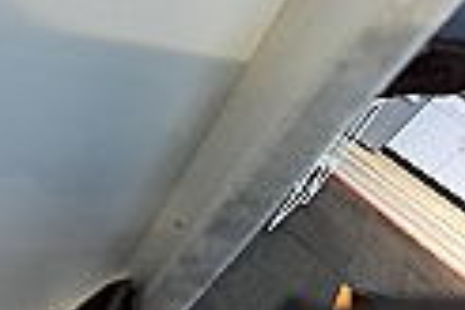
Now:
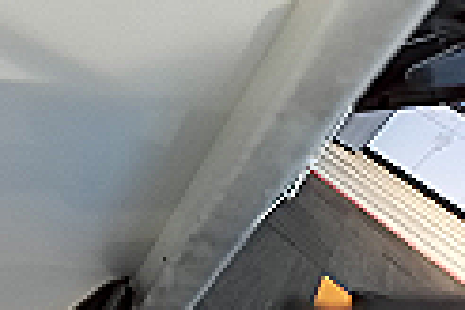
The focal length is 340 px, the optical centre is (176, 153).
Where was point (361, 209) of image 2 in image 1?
[380, 213]
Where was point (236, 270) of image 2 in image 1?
[253, 277]
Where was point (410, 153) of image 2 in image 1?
[432, 154]
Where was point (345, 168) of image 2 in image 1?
[364, 168]
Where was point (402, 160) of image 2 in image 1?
[422, 161]
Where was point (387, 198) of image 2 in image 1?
[407, 202]
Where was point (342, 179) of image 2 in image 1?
[361, 180]
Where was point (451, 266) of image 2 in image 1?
out of view
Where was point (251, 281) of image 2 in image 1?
[268, 290]
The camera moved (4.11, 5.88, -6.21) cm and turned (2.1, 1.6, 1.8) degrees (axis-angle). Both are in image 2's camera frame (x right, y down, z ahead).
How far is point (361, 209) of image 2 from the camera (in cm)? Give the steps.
Same point in image 1: (380, 213)
Lens distortion: small
Without the rotation = (380, 213) rotated by (-2.1, -1.6, -1.8) degrees = (371, 219)
Parallax in x = 371 - 361 = 10 px
Pixels from centre = 371 - 176 = 195 px
Depth = (focal length * move right - pixels from centre * move ahead) / parallax = (340 * 4.11 - 195 * (-6.21)) / 10 = (1397.4 - (-1210.95)) / 10 = 2608.35 / 10 = 260.8 cm
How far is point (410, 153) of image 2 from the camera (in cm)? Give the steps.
Same point in image 1: (432, 154)
Lens distortion: small
Without the rotation = (432, 154) rotated by (-2.1, -1.6, -1.8) degrees = (418, 159)
Parallax in x = 418 - 410 = 8 px, too small to triangulate
Estimated depth: about 329.0 cm
